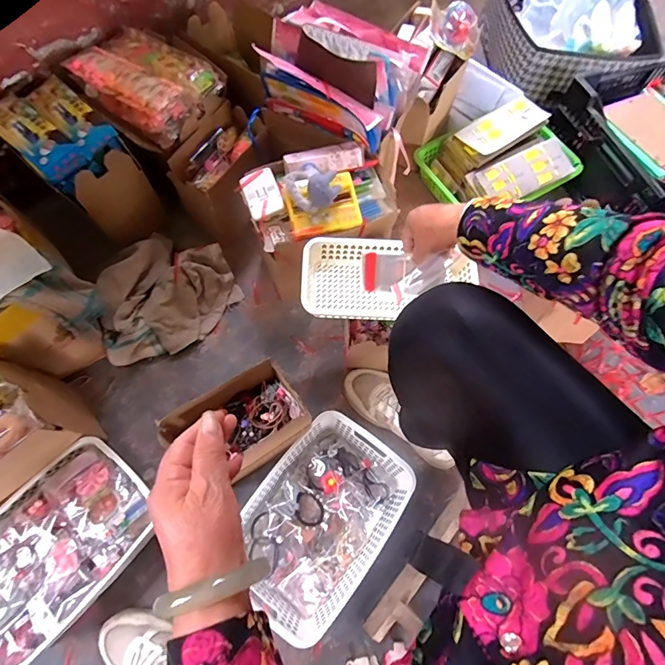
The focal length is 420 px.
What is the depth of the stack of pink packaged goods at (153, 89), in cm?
79.9
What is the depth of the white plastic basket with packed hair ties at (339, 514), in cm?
68.2
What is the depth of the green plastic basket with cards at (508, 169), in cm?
92.7
